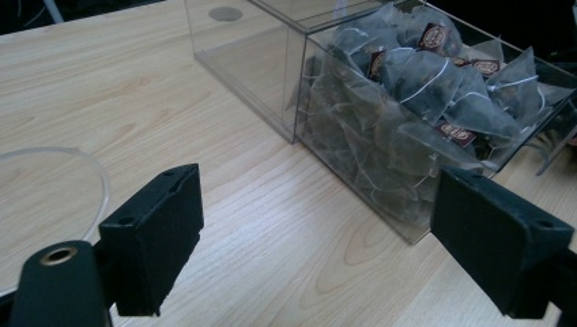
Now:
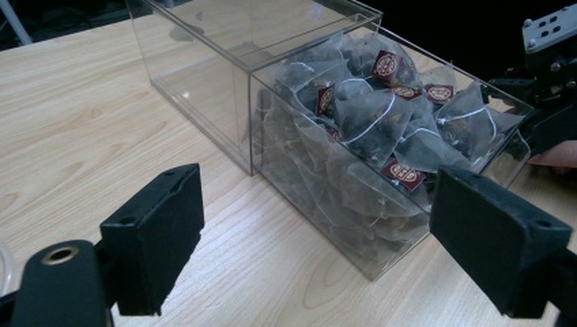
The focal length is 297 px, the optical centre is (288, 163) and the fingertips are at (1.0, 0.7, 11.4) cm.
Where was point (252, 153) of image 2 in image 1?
[296, 120]
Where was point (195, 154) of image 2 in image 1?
[237, 122]
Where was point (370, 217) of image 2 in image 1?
[416, 177]
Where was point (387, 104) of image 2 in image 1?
[439, 67]
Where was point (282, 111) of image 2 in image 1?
[332, 76]
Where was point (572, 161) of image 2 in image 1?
out of view
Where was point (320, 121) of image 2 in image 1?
[373, 83]
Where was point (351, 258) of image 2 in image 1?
[391, 222]
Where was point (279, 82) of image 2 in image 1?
[333, 46]
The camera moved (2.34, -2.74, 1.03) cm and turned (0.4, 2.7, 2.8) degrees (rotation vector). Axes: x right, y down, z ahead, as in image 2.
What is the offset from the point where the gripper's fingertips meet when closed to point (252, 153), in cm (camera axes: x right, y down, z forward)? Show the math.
In image 1: (296, 120)
Lens distortion: small
Corrected for the turn = (296, 120) rotated by (-0.4, -2.7, -2.8) degrees = (280, 122)
Disparity in y = 122 − 153 = -31 px
Pixels from centre = 122 − 163 = -41 px
Depth = (focal length × move down − pixels from centre × move ahead) / disparity = (297 × (-2.74) − (-41) × 1.03) / (-31) = (-813.78 − (-42.23)) / (-31) = -771.55 / (-31) = 24.9 cm
Right of the camera = (x − centre x) × depth / focal length = (252 − 288) × 24.9 / 297 = -3.0 cm
Down from the camera = (y − centre y) × depth / focal length = (153 − 163) × 24.9 / 297 = -0.8 cm
Offset = (right, down, depth) − fingertips = (-3.0, -0.8, 24.9) − (1.0, 0.7, 11.4) = (-4.0, -1.5, 13.5) cm
Would closing now pinch that exact spot? no
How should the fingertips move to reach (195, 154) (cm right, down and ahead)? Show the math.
In image 1: (237, 122)
Lens distortion: small
Corrected for the turn = (237, 122) rotated by (-0.4, -2.7, -2.8) degrees = (221, 127)
Disparity in y = 127 − 154 = -27 px
Pixels from centre = 127 − 163 = -36 px
Depth = (focal length × move down − pixels from centre × move ahead) / disparity = (297 × (-2.74) − (-36) × 1.03) / (-27) = (-813.78 − (-37.08)) / (-27) = -776.7 / (-27) = 28.8 cm
Right of the camera = (x − centre x) × depth / focal length = (195 − 288) × 28.8 / 297 = -9.0 cm
Down from the camera = (y − centre y) × depth / focal length = (154 − 163) × 28.8 / 297 = -0.9 cm
Offset = (right, down, depth) − fingertips = (-9.0, -0.9, 28.8) − (1.0, 0.7, 11.4) = (-10.0, -1.6, 17.4) cm
Would closing now pinch that exact spot? no
